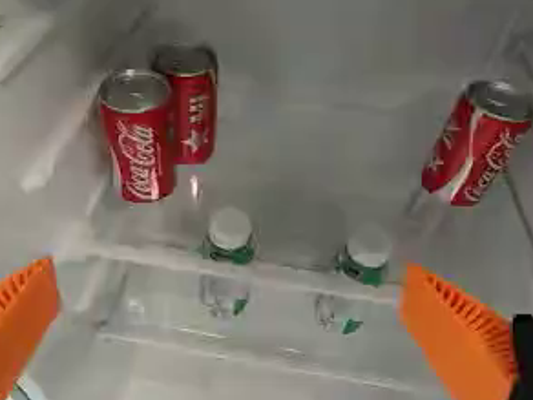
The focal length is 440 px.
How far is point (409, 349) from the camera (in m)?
0.485
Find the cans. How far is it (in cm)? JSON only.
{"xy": [139, 157], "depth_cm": 34.3}
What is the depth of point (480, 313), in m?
0.145
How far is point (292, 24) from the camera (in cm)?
47.7
